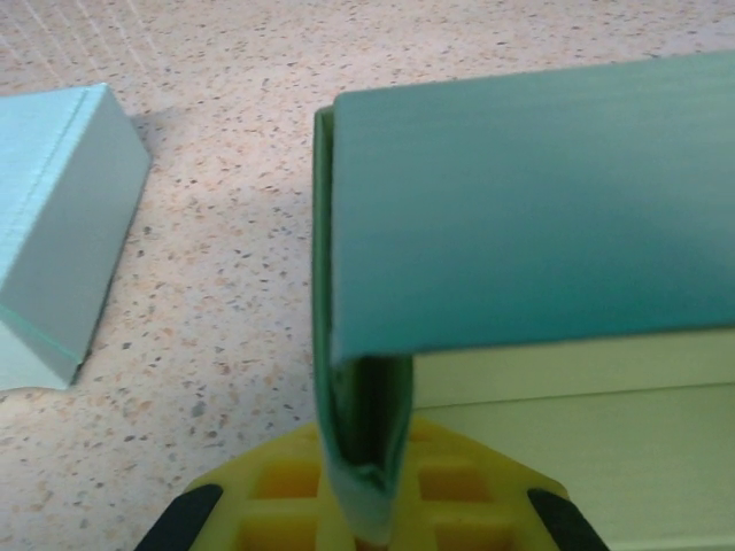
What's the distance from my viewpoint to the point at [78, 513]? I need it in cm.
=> 12.7 cm
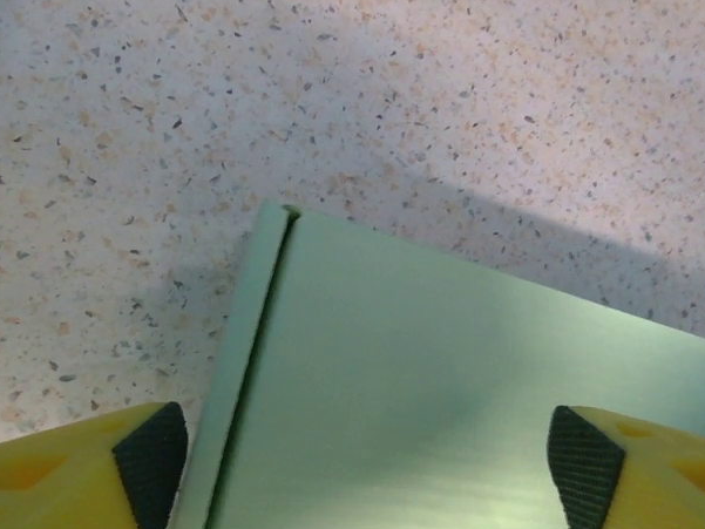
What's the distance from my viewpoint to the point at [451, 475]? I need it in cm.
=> 10.9 cm
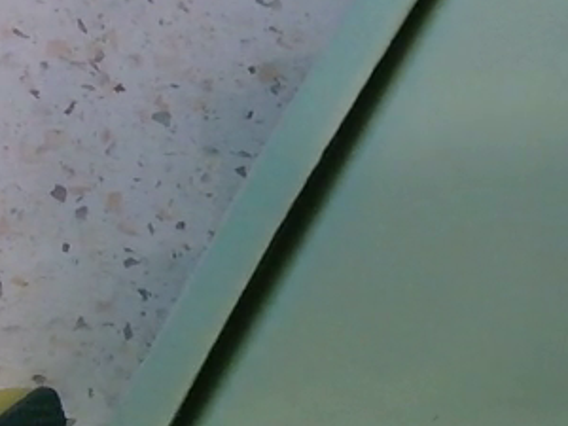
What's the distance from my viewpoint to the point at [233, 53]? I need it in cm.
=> 11.9 cm
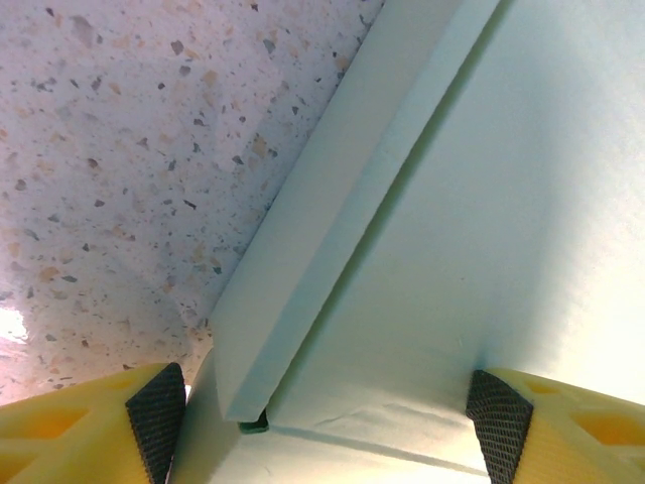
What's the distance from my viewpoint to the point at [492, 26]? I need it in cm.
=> 6.3 cm
